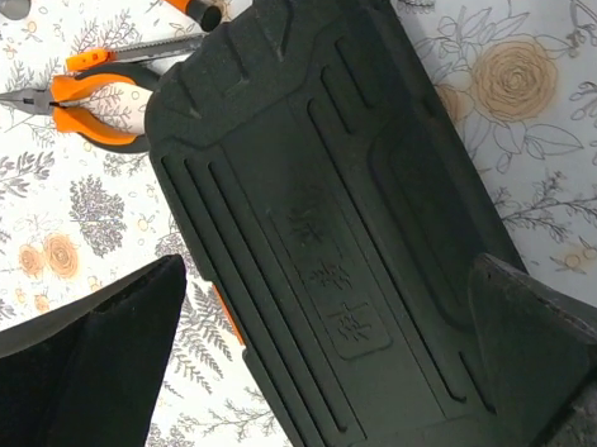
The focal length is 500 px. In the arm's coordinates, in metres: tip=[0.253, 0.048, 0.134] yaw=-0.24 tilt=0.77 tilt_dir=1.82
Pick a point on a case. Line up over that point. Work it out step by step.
Case: pixel (336, 232)
Spot straight below the gripper: (389, 216)
Offset right in the picture: about -0.023 m
Offset up in the picture: about -0.010 m
Picture right, in the arm's axes = (cos(yaw), sin(yaw)) = (cos(-0.24), sin(-0.24)) = (0.971, -0.238)
Picture up, in the arm's axes = (-sin(yaw), cos(yaw)) = (0.238, 0.971)
Move = offset right * picture right + offset up * picture up = -0.023 * (0.971, -0.238) + (-0.010) * (0.238, 0.971) = (-0.025, -0.004) m
New position = tip + move = (0.253, 0.048) + (-0.025, -0.004) = (0.228, 0.044) m
Distance to move = sqrt((-0.025)^2 + (-0.004)^2) = 0.025 m
Lined up already (within 0.02 m)? 0.025 >= 0.02, so no
